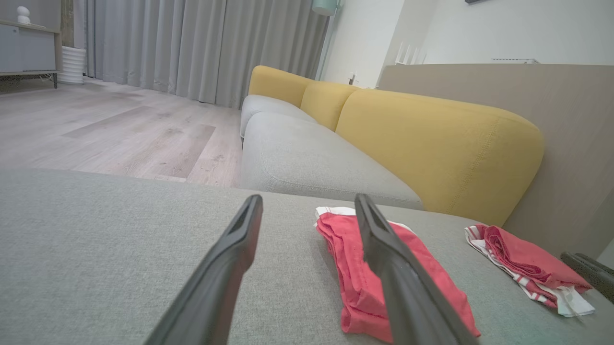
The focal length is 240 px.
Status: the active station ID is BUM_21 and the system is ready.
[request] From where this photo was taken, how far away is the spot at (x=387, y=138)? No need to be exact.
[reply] Approx. 110 centimeters
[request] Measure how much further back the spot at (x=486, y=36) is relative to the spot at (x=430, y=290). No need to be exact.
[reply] Approx. 124 centimeters
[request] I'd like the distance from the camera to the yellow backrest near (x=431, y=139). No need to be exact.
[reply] Approx. 84 centimeters
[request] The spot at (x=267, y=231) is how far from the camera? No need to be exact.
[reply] Approx. 31 centimeters
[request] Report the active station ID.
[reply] The active station ID is BUM_21.
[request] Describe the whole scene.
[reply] A gripper's two dark fingers reach over a grey upholstered surface with two folded red and white cloths on it. Behind them is a sofa with grey seats and yellow backrests, on a light wooden floor. Grey curtains hang in the background, with a cabinet off to the left.
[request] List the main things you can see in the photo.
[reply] Sofa, folded red cloths, curtains, wooden floor, cabinet, gripper fingers
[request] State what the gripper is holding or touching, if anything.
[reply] The gripper's fingers are open and don't appear to be holding anything.
